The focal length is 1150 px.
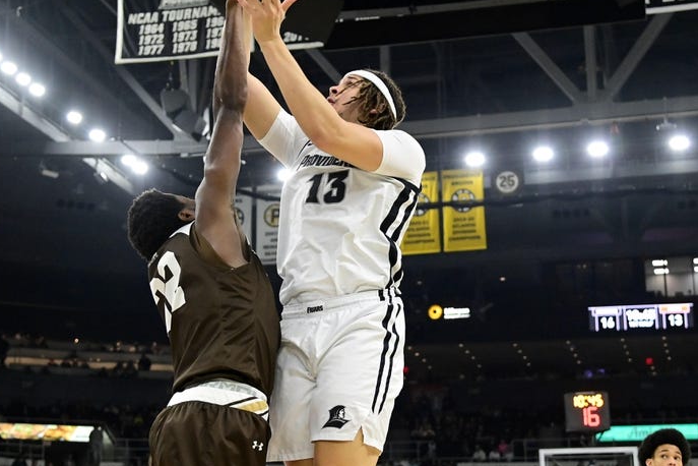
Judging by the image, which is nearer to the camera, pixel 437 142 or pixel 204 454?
pixel 204 454

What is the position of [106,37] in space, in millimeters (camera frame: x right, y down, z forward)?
(-4889, -3938, 22978)

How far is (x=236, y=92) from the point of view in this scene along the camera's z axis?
425cm

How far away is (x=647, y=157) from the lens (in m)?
27.6

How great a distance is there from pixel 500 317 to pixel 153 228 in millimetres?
28615

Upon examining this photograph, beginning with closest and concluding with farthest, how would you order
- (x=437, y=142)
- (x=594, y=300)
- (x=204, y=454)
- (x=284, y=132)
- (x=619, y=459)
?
1. (x=204, y=454)
2. (x=284, y=132)
3. (x=619, y=459)
4. (x=437, y=142)
5. (x=594, y=300)

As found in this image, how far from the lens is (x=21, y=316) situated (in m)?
37.1

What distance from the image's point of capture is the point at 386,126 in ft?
15.3

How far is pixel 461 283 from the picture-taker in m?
33.7

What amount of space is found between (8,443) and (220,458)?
3152cm

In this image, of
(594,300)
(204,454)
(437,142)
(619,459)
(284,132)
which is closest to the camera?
(204,454)

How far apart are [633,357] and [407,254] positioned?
1521cm

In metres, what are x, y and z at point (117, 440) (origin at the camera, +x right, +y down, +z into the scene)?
(-6.88, 6.14, 34.07)

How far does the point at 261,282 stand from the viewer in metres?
4.32

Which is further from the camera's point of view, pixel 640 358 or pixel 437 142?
pixel 640 358

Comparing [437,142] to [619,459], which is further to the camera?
[437,142]

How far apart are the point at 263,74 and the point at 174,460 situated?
18.1m

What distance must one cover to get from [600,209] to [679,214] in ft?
10.3

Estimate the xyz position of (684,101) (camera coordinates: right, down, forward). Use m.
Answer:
(5.34, -2.10, 18.31)

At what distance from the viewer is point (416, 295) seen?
107 feet

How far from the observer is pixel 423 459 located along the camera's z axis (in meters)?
32.7

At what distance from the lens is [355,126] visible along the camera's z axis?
4191mm

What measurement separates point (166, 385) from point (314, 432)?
35216 millimetres
